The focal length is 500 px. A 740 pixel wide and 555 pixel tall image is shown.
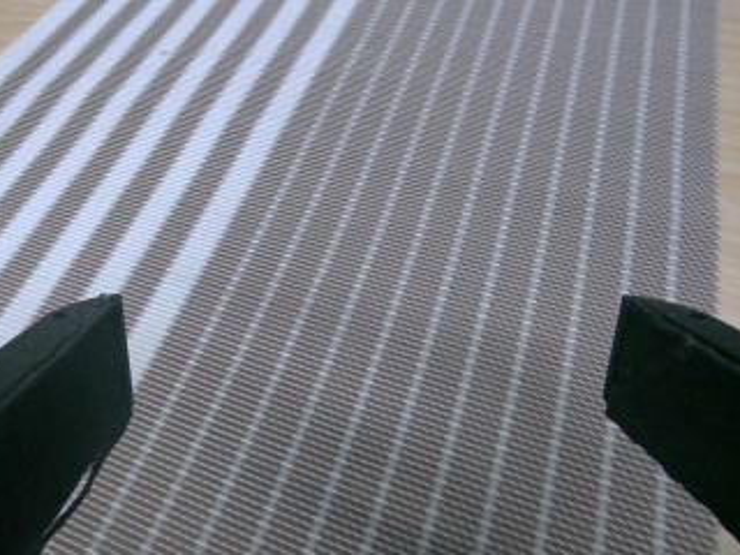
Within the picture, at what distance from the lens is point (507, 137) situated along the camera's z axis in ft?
0.626

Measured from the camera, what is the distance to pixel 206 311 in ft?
0.501

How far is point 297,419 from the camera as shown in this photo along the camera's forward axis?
0.450 ft

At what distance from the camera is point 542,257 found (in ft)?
0.541

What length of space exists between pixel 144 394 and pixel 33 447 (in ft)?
0.279

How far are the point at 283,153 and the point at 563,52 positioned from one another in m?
0.125

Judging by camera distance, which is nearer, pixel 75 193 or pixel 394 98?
pixel 75 193

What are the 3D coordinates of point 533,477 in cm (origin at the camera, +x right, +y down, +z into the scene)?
(4.1, 5.1, 13.1)

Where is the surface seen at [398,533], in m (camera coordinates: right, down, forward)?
(0.007, 0.063, 0.124)

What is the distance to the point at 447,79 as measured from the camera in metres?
0.207

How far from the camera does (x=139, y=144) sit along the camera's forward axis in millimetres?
189

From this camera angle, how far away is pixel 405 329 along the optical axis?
0.151 meters

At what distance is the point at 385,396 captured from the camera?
141 mm

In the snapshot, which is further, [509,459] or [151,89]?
[151,89]

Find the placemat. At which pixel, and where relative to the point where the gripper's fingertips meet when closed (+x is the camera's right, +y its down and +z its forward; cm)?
(389, 197), offset (0.8, -3.6, 6.4)

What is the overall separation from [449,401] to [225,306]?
73 millimetres

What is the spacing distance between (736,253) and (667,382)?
0.369 ft

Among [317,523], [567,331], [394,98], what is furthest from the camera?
[394,98]
